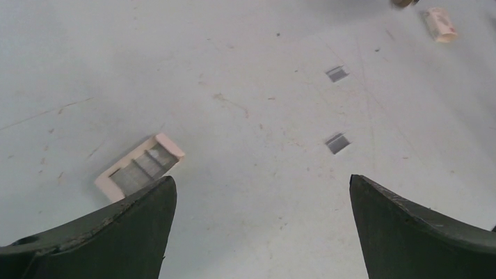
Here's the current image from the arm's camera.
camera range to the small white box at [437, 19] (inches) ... 17.7
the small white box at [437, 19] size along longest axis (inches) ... 2.3
